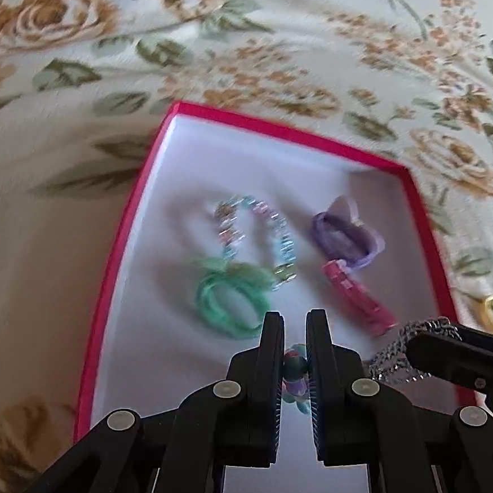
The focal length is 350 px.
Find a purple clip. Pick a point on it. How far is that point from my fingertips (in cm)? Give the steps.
Where the fingertips would meet: pixel (294, 323), depth ≈ 13.1 cm
Purple clip: pixel (337, 230), depth ≈ 24.5 cm
Forward = object depth - fingertip depth = 24.5 - 13.1 = 11.4 cm
Right of the fingertips ≈ 3.0 cm
Down from the fingertips ≈ -3.7 cm
Total distance = sqrt(forward^2 + right^2 + down^2) = sqrt(11.4^2 + 3.0^2 + (-3.7)^2) = 12.4 cm
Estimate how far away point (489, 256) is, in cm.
30.8
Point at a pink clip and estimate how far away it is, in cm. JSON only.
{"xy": [378, 319], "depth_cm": 20.9}
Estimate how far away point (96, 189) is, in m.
0.20
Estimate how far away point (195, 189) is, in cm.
23.2
